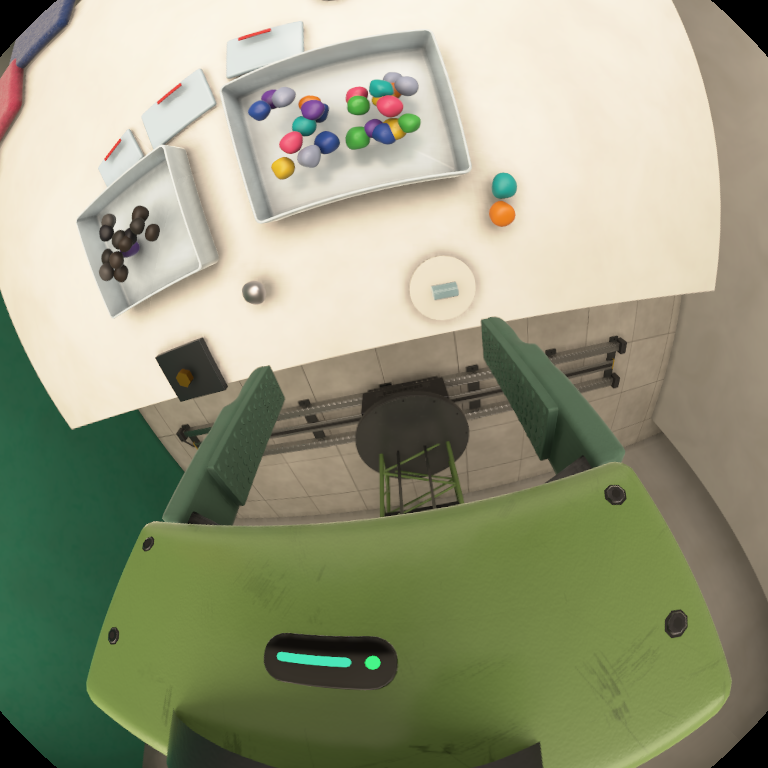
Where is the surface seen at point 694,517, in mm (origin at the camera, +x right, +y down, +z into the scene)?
(2006, 863, 1080)

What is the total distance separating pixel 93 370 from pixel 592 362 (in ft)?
6.635

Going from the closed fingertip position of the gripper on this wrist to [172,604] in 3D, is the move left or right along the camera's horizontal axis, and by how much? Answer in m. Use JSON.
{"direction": "left", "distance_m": 0.035}

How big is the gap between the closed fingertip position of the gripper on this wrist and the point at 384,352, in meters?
1.190

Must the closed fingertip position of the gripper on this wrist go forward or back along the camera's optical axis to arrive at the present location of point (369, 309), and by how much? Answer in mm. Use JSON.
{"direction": "forward", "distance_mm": 315}

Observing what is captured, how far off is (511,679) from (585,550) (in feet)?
0.068

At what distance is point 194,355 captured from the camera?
0.477m

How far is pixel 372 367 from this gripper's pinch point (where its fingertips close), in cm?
122.6

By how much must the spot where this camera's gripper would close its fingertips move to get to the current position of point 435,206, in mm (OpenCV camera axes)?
(77, -239, 229)

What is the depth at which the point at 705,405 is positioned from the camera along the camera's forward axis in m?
1.047

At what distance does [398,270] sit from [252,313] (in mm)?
244

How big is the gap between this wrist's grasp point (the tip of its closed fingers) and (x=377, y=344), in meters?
0.352

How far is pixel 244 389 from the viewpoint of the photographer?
0.128m

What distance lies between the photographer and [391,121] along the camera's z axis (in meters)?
0.254

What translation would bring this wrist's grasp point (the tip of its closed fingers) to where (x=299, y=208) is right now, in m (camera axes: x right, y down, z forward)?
(-0.100, -0.205, 0.176)

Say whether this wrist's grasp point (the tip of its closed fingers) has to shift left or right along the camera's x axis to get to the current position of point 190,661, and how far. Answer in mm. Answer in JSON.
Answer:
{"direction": "left", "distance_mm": 27}

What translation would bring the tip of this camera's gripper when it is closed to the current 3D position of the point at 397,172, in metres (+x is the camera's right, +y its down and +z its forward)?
(0.022, -0.277, 0.198)

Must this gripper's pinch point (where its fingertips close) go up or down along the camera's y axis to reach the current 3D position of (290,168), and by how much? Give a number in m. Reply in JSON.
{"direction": "up", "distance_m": 0.240}

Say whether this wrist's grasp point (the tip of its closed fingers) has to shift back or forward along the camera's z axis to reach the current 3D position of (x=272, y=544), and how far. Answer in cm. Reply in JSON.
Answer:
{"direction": "back", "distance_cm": 10.0}

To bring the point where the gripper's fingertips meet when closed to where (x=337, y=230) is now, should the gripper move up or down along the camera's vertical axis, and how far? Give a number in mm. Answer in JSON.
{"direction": "up", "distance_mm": 208}
